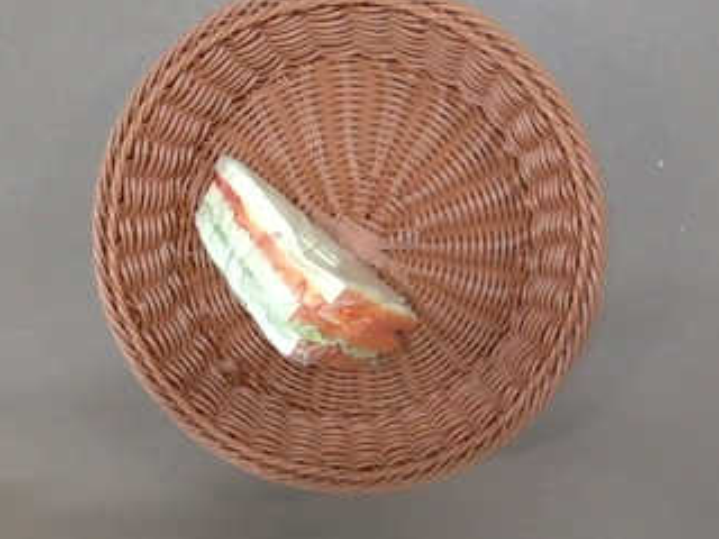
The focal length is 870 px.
Q1. Which is farther from the spot the photo was taken from, the round brown wicker basket at (508, 198) or the sandwich at (304, 266)? Answer in a sentence.
A1. Depth comparison of the round brown wicker basket at (508, 198) and the sandwich at (304, 266): the farther is the round brown wicker basket.

Q2. Find the distance between the surface at (192, 1) and the camera. Roughly is fine. Answer in a sentence.
A2. In this image, the depth of the surface at (192, 1) is roughly 22 inches.

Q3. What's the z-distance of the surface at (401, 236) from the camera? Roughly is fine. Answer in a sentence.
A3. In this image, the depth of the surface at (401, 236) is roughly 21 inches.

Q4. What distance separates the surface at (443, 349) from the camera? Roughly is fine. Answer in a sentence.
A4. From the lens, the surface at (443, 349) is about 22 inches away.

Q5. Now find how far the round brown wicker basket at (508, 198) is from the sandwich at (304, 266). Roughly is fine. Answer in a sentence.
A5. The direct distance between the sandwich at (304, 266) and the round brown wicker basket at (508, 198) works out to 6 inches.

